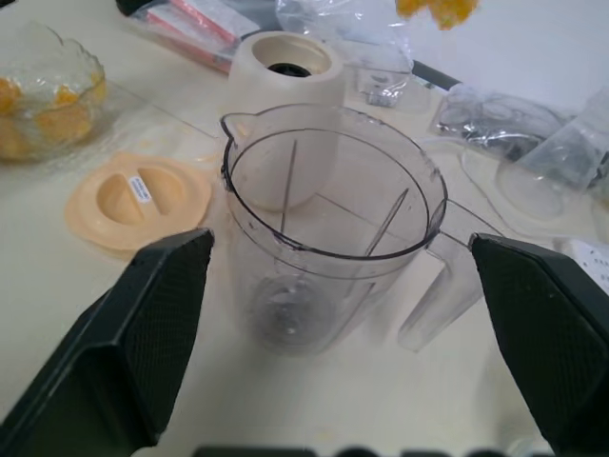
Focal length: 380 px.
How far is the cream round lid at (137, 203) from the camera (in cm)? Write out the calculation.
True size ≈ 12.1 cm
Edges: (71, 196), (205, 211)
Apparent size = sqrt((205 - 71)^2 + (211 - 196)^2) = 135 px
Depth = focal length * true size / apparent size = 380 * 12.1 / 135 = 34.1 cm
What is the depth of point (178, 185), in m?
0.377
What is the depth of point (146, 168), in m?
0.377
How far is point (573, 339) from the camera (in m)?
0.063
